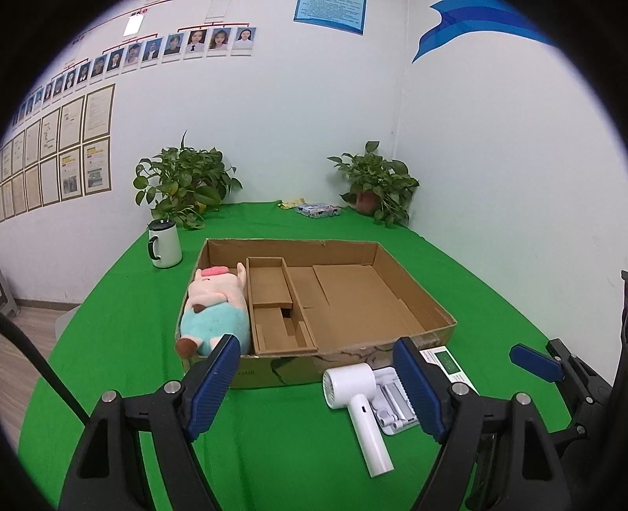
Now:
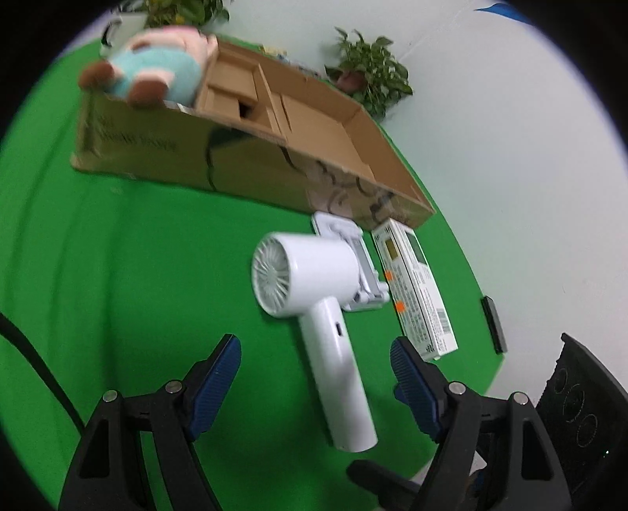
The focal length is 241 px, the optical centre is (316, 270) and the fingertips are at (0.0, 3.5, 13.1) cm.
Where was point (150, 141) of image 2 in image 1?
[237, 373]
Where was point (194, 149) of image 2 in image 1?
[265, 371]
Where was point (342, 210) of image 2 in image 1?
[377, 363]
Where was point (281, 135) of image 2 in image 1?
[313, 347]
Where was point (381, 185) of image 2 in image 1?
[396, 339]
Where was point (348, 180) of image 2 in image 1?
[369, 351]
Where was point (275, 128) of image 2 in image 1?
[308, 341]
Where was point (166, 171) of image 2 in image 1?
[253, 383]
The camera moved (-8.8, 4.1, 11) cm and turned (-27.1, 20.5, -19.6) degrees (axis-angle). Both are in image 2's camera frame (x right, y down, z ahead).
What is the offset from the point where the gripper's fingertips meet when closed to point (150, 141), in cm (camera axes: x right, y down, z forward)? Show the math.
Match in image 1: (237, 373)
Lens distortion: too large to triangulate
Estimated depth: about 12.1 cm
Right of the camera: about -11.6 cm
Down from the camera: about -9.0 cm
From the fingertips = (right, down, depth) - fingertips = (-11.6, -9.0, 12.1) - (0.0, 3.5, 13.1) = (-11.6, -12.5, -1.0) cm
Would the fingertips close on that exact spot? no
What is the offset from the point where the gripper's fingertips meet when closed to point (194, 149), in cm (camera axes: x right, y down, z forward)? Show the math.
Match in image 1: (265, 371)
Lens distortion: too large to triangulate
Estimated depth: about 14.2 cm
Right of the camera: about -8.8 cm
Down from the camera: about -8.7 cm
From the fingertips = (right, down, depth) - fingertips = (-8.8, -8.7, 14.2) - (0.0, 3.5, 13.1) = (-8.8, -12.2, 1.1) cm
Would the fingertips close on that exact spot? no
